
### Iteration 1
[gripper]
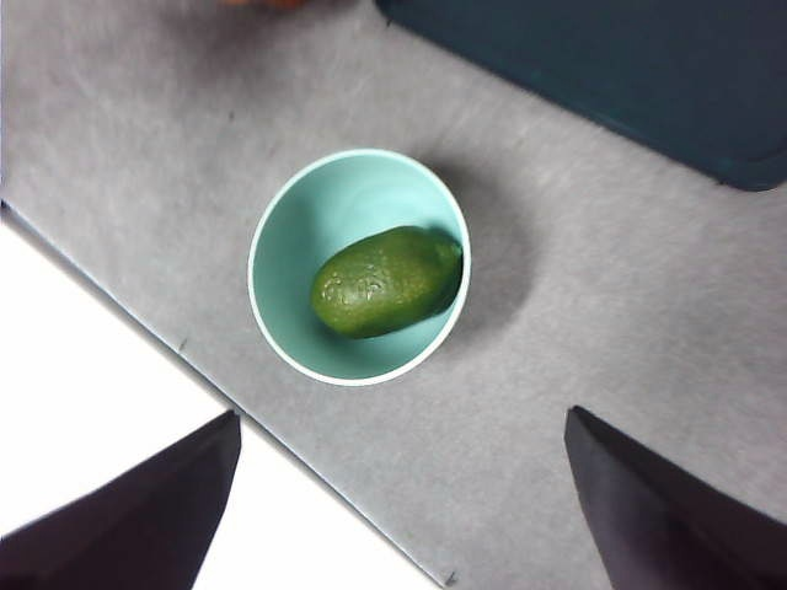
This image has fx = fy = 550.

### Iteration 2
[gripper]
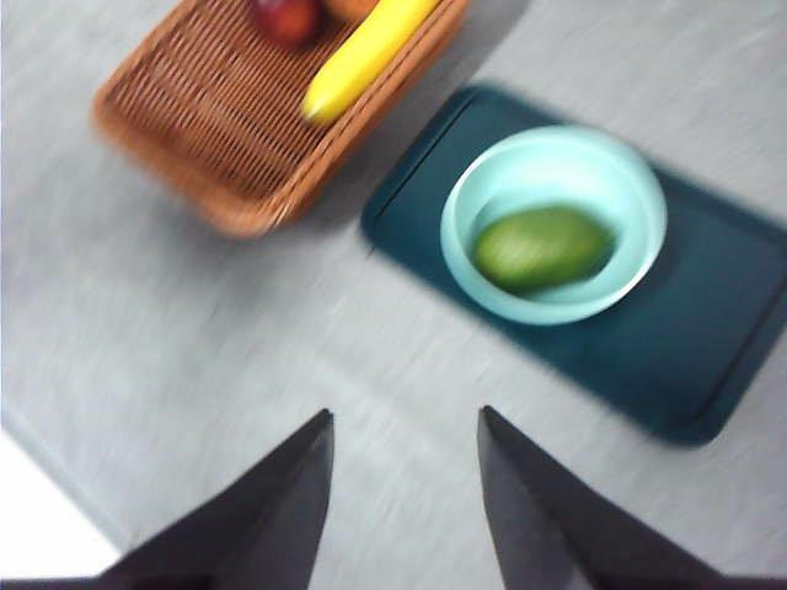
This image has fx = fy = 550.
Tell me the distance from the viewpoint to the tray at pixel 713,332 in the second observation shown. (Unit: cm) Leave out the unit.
33.8
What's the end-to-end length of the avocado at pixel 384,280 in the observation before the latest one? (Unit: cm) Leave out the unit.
8.3
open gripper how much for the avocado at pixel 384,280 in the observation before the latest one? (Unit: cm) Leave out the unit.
4.9
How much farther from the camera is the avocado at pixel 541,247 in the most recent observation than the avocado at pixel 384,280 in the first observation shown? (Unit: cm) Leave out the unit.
5.1
